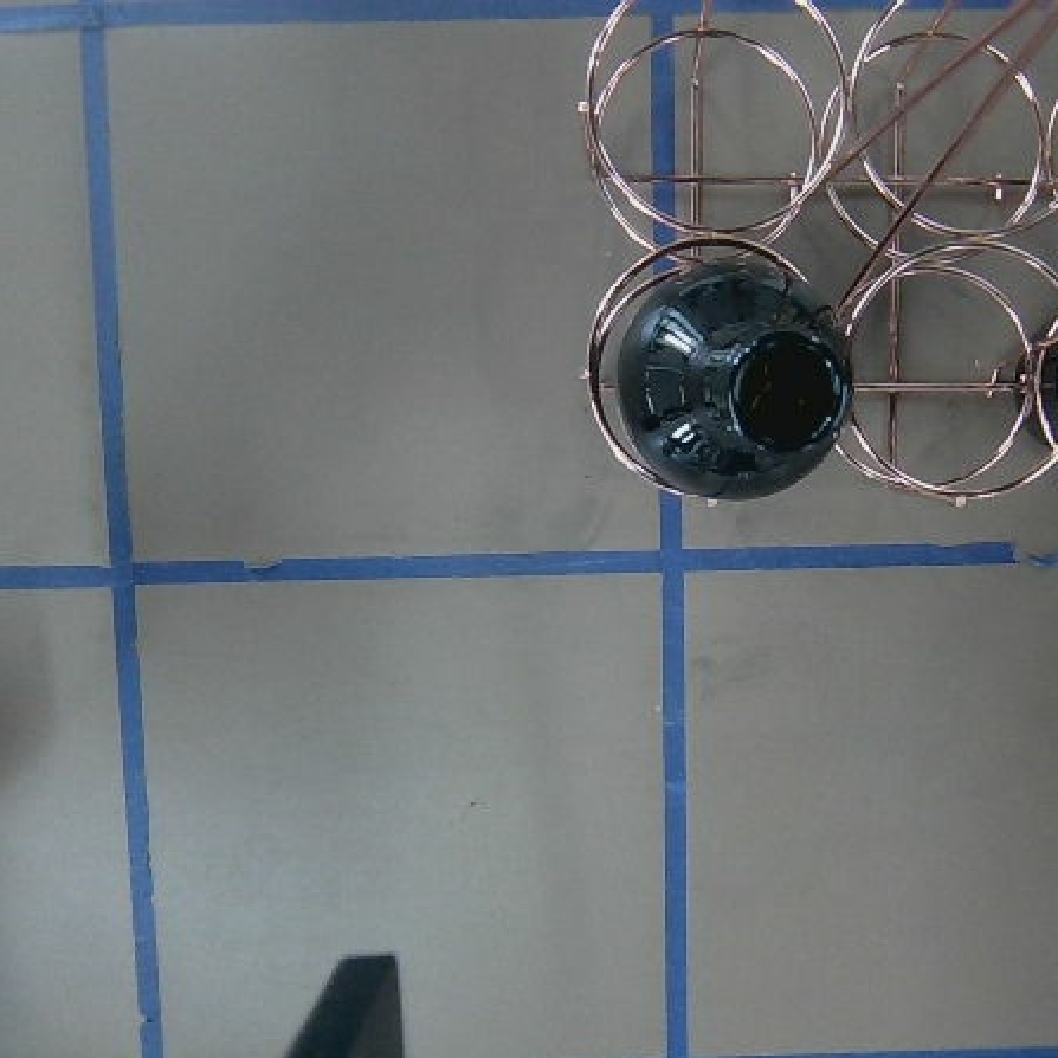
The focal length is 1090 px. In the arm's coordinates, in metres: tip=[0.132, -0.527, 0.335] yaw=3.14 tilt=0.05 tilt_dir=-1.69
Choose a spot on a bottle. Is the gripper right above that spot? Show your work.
Bottle: at (732, 368)
Spot straight below the gripper: (672, 667)
Offset right in the image ~ 0.008 m
Offset up in the image ~ 0.098 m
Image right, in the arm's axes = (cos(yaw), sin(yaw)) = (cos(3.14), sin(3.14)) = (-1.000, 0.002)
Image up, in the arm's axes = (-sin(yaw), cos(yaw)) = (-0.002, -1.000)
Move = offset right * image right + offset up * image up = 0.008 * (-1.000, 0.002) + 0.098 * (-0.002, -1.000) = (-0.008, -0.098) m
Target = tip + move = (0.132, -0.527) + (-0.008, -0.098) = (0.124, -0.625) m
Length of the move = sqrt((-0.008)**2 + (-0.098)**2) = 0.098 m
Lined up (within 0.02 m)? 0.098 >= 0.02, so no
